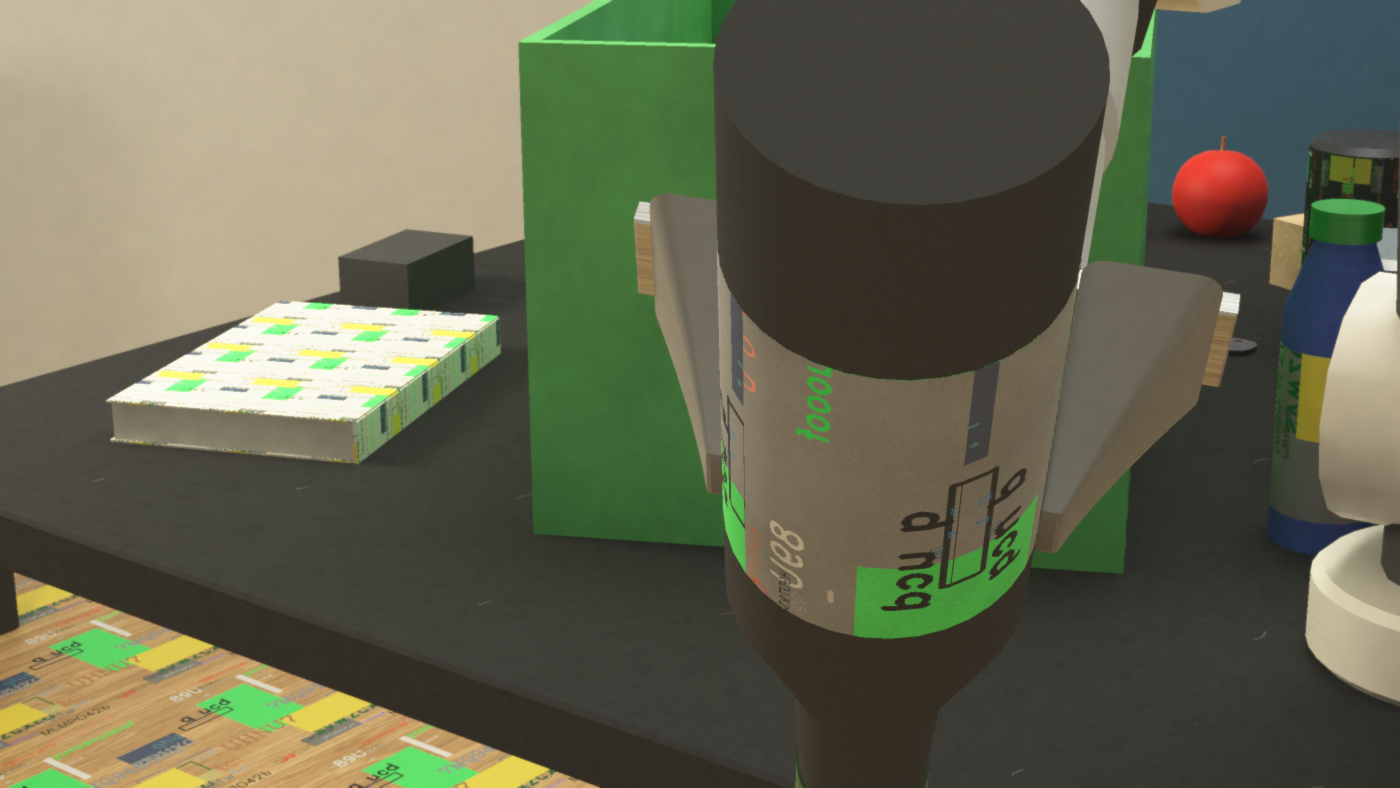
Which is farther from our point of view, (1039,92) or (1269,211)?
(1269,211)

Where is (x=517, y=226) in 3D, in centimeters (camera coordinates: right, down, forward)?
(-34.1, -31.3, 424.3)

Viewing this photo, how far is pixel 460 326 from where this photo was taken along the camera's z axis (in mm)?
1263

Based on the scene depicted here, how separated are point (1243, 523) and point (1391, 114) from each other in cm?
69.6

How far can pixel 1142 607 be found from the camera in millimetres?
930

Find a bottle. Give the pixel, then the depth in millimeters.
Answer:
[893, 343], 350 millimeters

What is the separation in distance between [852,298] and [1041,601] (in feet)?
2.01

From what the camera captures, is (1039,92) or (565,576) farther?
(565,576)

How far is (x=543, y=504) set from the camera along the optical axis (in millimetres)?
1010

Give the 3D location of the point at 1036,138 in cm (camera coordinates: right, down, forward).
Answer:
(4.9, -3.8, 33.3)

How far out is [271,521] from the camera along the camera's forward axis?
40.66 inches

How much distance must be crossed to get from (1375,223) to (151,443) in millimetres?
596

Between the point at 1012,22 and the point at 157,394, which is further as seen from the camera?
the point at 157,394

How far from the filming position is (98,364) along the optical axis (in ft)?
4.18

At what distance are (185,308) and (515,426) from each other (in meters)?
2.74

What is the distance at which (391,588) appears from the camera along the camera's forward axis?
0.95 m

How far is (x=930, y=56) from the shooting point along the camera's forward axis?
13.56 inches

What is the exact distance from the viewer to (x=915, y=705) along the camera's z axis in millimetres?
440
